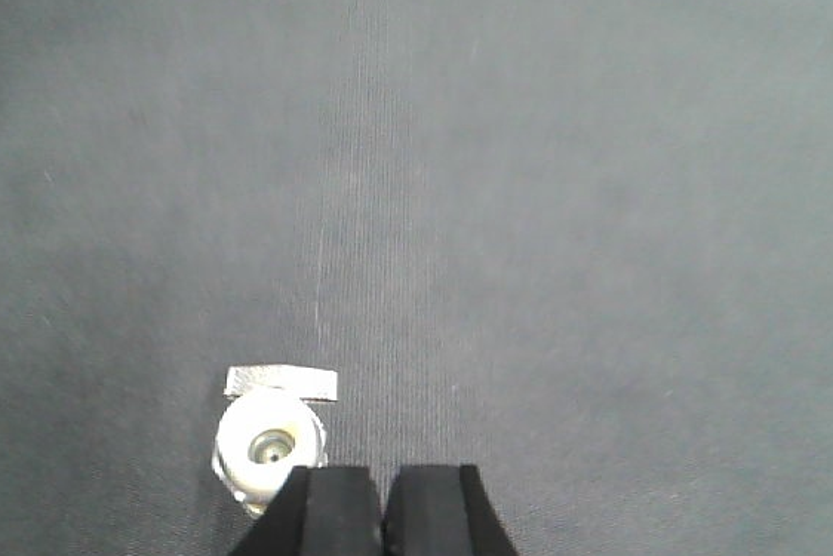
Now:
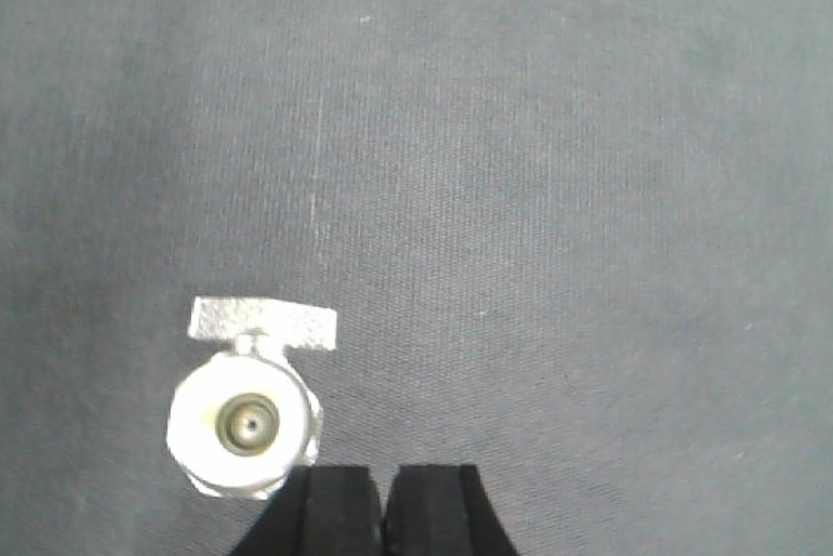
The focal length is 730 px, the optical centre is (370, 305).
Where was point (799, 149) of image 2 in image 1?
[691, 259]
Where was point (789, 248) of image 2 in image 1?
[692, 332]
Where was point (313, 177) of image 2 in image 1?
[316, 290]
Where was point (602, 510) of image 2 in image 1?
[564, 546]
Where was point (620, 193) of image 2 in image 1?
[555, 295]
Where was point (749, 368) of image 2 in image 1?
[672, 425]
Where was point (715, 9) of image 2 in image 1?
[615, 164]
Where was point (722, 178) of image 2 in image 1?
[634, 282]
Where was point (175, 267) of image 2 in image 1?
[209, 361]
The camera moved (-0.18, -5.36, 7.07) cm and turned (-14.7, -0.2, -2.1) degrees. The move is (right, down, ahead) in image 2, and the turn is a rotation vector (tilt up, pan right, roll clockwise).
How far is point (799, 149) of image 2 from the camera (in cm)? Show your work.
In image 1: (691, 259)
Lens distortion: small
Without the rotation = (691, 259) rotated by (14.7, 0.2, 2.1) degrees = (715, 76)
Parallax in x = 715 − 799 = -84 px
Pixels from centre = 715 − 370 = 345 px
Depth = (focal length × move right − pixels from centre × move ahead) / parallax = (730 × (-0.18) − 345 × 7.07) / (-84) = (-131.4 − 2439.15) / (-84) = -2570.55 / (-84) = 30.6 cm
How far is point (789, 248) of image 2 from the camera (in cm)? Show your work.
In image 1: (692, 332)
Lens distortion: small
Without the rotation = (692, 332) rotated by (14.7, 0.2, 2.1) degrees = (704, 154)
Parallax in y = 154 − 248 = -94 px
Pixels from centre = 154 − 305 = -151 px
Depth = (focal length × move down − pixels from centre × move ahead) / parallax = (730 × (-5.36) − (-151) × 7.07) / (-94) = (-3912.8 − (-1067.57)) / (-94) = -2845.23 / (-94) = 30.3 cm
